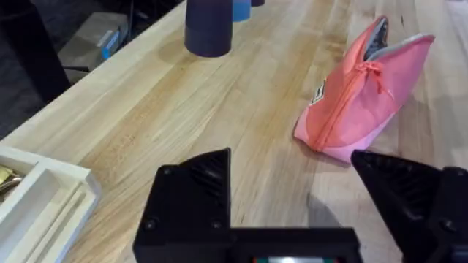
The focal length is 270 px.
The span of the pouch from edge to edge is 91 mm.
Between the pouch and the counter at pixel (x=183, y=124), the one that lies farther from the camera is the counter.
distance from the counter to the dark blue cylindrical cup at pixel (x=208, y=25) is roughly 156 mm
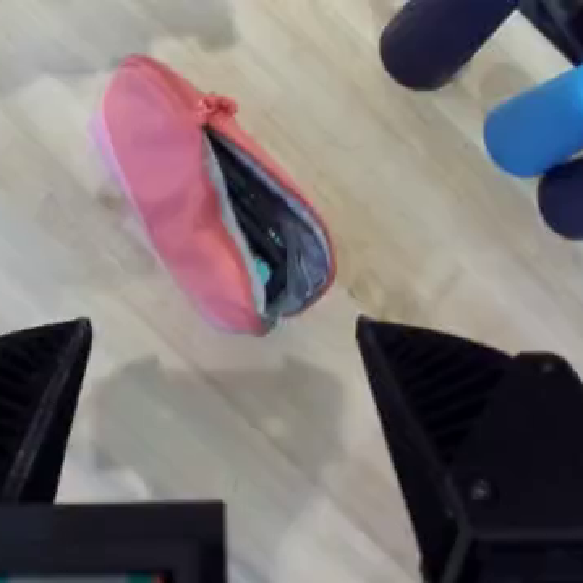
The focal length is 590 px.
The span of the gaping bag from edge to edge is 108 mm.
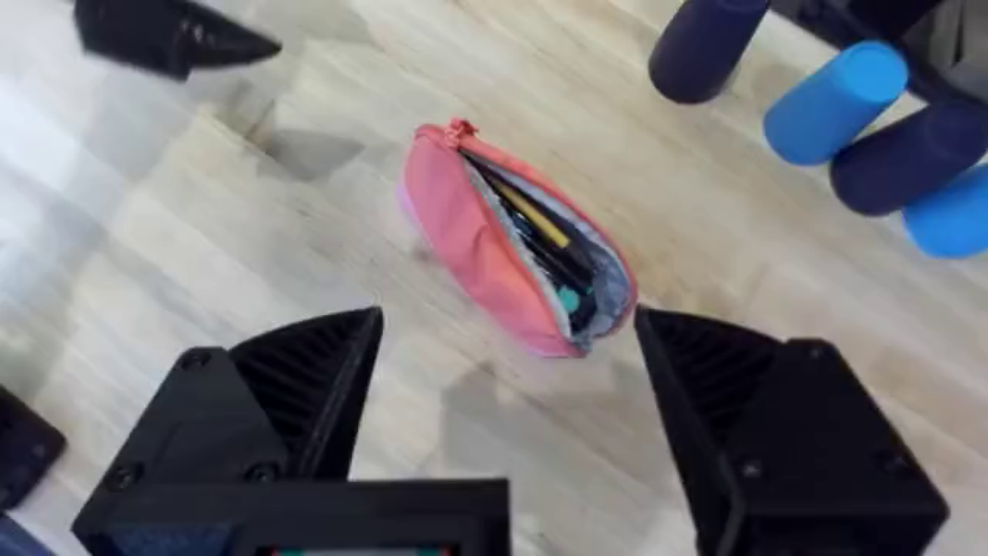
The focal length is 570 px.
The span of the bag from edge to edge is 113 mm.
